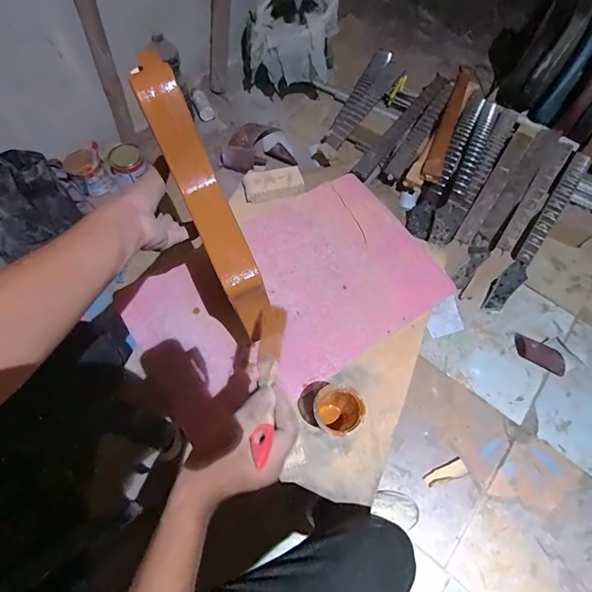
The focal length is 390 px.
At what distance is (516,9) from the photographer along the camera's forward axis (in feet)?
5.024

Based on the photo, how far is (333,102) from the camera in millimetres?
1496

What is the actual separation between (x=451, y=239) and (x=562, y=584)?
878mm

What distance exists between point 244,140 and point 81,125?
0.536 m

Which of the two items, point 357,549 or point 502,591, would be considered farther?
point 502,591

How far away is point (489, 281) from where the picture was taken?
45.82 inches

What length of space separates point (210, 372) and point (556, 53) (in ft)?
4.808

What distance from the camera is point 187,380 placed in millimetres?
646

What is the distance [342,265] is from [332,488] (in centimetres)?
37.7

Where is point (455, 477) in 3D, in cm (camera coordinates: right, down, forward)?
(39.0, 44.4, 96.0)

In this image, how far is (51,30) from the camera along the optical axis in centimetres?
104.8

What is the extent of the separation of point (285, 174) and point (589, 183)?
3.610 feet

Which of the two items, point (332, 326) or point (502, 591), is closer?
point (332, 326)

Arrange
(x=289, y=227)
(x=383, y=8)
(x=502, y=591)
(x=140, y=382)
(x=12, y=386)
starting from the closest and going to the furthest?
(x=12, y=386)
(x=140, y=382)
(x=289, y=227)
(x=502, y=591)
(x=383, y=8)

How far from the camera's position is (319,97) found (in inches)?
59.07

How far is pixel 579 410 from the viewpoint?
41.34 inches

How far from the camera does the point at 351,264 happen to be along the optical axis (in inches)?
28.92

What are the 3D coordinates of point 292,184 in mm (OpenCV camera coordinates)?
(-7, -224, 793)

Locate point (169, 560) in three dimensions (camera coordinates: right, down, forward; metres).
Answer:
(-0.108, 0.227, 0.337)

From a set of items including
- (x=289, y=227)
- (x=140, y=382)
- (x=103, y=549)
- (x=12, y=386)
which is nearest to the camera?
(x=12, y=386)

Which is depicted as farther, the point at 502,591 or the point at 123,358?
the point at 502,591

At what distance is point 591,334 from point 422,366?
0.528 meters

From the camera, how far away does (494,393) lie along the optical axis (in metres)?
1.053
